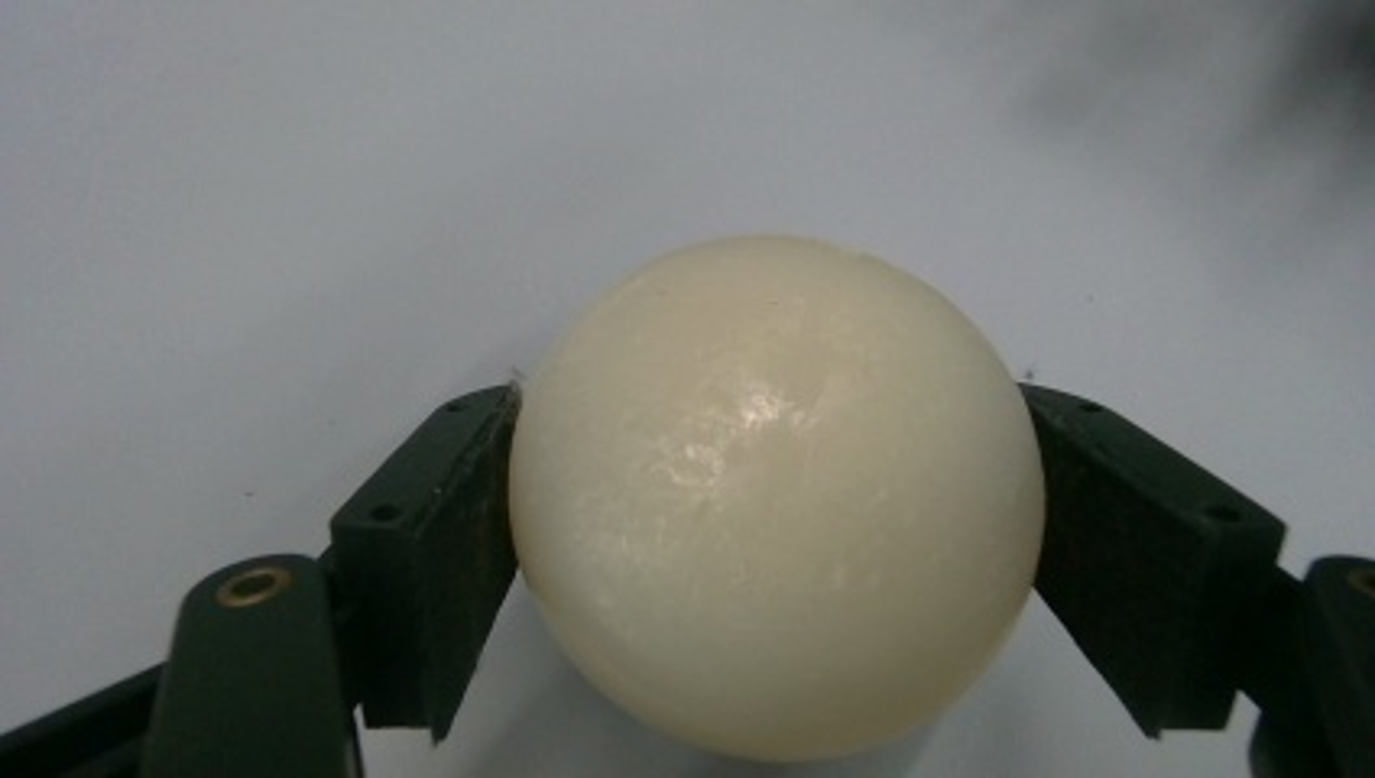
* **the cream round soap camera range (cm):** 7.2
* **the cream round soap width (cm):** 6.0
